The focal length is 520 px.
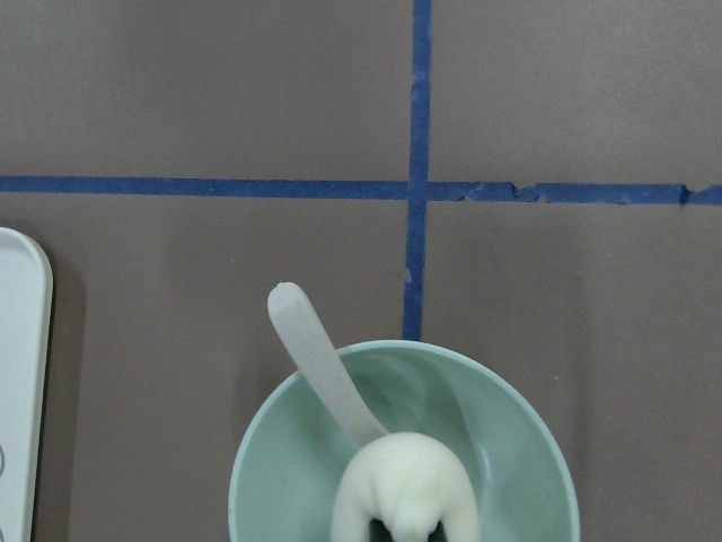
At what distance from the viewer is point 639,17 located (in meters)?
0.259

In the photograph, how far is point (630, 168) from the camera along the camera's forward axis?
0.831ft

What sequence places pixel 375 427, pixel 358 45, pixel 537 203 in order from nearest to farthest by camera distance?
pixel 375 427
pixel 537 203
pixel 358 45

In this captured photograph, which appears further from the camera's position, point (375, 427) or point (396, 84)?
point (396, 84)

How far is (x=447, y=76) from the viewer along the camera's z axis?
0.272 meters

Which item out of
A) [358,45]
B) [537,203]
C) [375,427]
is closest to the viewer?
[375,427]

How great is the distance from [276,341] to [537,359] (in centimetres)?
13.2

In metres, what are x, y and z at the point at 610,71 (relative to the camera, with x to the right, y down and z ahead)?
(0.123, -0.098, 0.259)

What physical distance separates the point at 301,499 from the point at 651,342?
179mm

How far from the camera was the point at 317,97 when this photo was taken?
0.283 metres

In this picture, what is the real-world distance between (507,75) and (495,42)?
0.062 ft

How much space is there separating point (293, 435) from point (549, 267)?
145mm

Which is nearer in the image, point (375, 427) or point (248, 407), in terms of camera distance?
point (375, 427)

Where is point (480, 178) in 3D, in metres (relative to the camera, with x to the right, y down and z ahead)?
(0.060, -0.046, 0.265)

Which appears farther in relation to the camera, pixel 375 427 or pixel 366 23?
pixel 366 23

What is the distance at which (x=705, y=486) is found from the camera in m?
0.236

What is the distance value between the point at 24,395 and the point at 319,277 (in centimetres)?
18.3

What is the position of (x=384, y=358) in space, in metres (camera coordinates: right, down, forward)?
(0.009, 0.038, 0.222)

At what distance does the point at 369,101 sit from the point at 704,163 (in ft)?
0.547

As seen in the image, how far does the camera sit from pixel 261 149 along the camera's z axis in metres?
0.286

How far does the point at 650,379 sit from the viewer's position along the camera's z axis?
0.244 meters

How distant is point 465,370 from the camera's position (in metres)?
0.211

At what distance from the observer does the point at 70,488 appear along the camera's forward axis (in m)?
0.287
